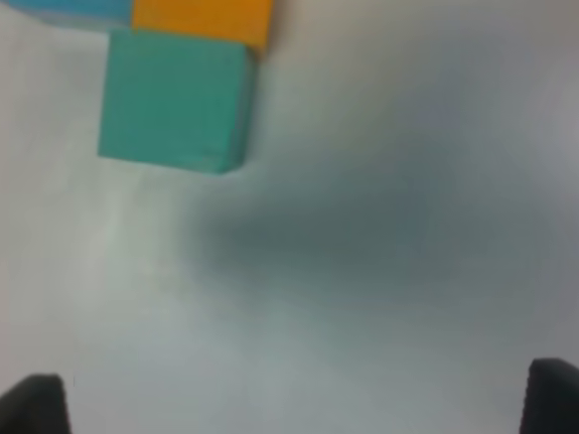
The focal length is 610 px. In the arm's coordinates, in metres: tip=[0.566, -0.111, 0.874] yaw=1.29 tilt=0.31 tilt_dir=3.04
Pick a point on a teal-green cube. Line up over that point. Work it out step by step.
Teal-green cube: pixel (174, 99)
Spot straight below the gripper: (283, 298)
Error right in the image ≈ -0.031 m
Error up in the image ≈ 0.066 m
Image right, in the arm's axes = (cos(yaw), sin(yaw)) = (cos(1.29), sin(1.29)) = (0.277, 0.961)
Image up, in the arm's axes = (-sin(yaw), cos(yaw)) = (-0.961, 0.277)
Move = error right × image right + error up × image up = -0.031 × (0.277, 0.961) + 0.066 × (-0.961, 0.277) = (-0.072, -0.012) m
Goal = tip + move = (0.566, -0.111) + (-0.072, -0.012) = (0.494, -0.123) m
Distance to move = √((-0.072)² + (-0.012)²) = 0.073 m
Lined up already (within 0.02 m)? 0.073 ≥ 0.02, so no
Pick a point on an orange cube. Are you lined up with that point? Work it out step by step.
Orange cube: pixel (200, 21)
Spot straight below the gripper: (283, 298)
Error right in the image ≈ -0.024 m
Error up in the image ≈ 0.087 m
Image right, in the arm's axes = (cos(yaw), sin(yaw)) = (cos(1.29), sin(1.29)) = (0.277, 0.961)
Image up, in the arm's axes = (-sin(yaw), cos(yaw)) = (-0.961, 0.277)
Move = error right × image right + error up × image up = -0.024 × (0.277, 0.961) + 0.087 × (-0.961, 0.277) = (-0.090, 0.001) m
Goal = tip + move = (0.566, -0.111) + (-0.090, 0.001) = (0.476, -0.110) m
Distance to move = √((-0.090)² + 0.001²) = 0.090 m
Lined up (within 0.02 m)? 0.090 ≥ 0.02, so no
